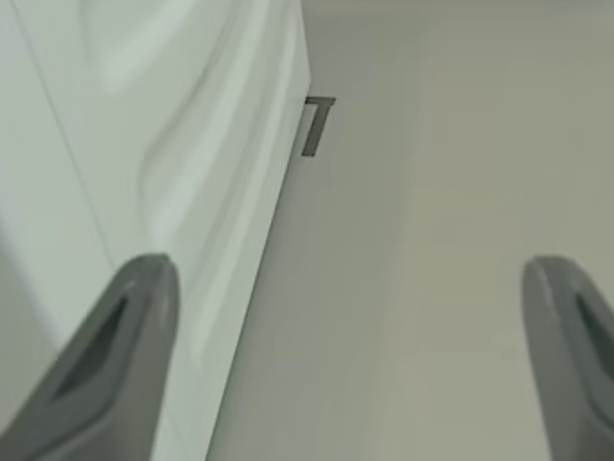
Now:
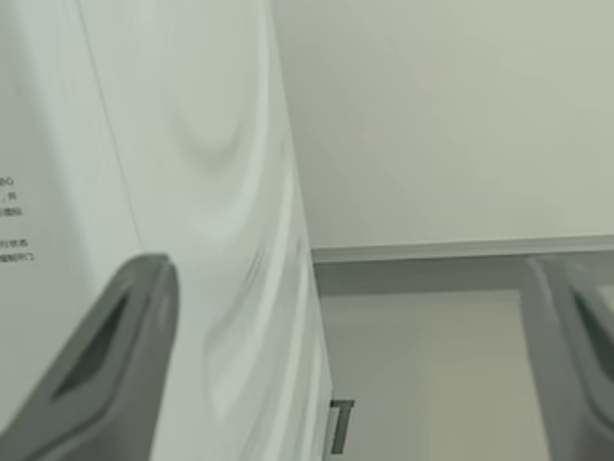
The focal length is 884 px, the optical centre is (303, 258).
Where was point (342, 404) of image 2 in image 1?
[319, 101]
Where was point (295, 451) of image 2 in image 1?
[246, 148]
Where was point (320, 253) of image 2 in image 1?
out of view
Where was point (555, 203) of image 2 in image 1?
out of view
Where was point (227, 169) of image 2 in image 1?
out of view
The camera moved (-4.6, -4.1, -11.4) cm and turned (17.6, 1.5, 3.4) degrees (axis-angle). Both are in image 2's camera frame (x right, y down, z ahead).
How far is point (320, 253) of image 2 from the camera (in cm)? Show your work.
In image 1: out of view, so can't triangulate
Depth ≈ 99.5 cm
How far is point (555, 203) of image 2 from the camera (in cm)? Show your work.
In image 1: out of view, so can't triangulate
Depth ≈ 93.7 cm
